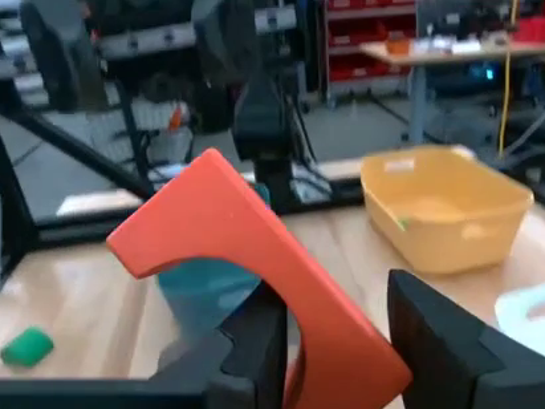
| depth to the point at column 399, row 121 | 362.9cm. |
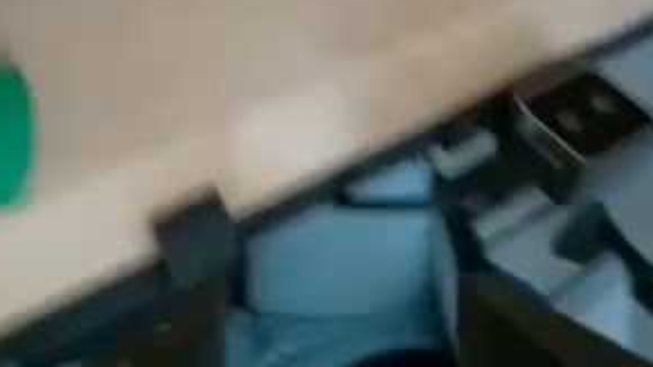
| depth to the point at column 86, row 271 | 23.1cm. |
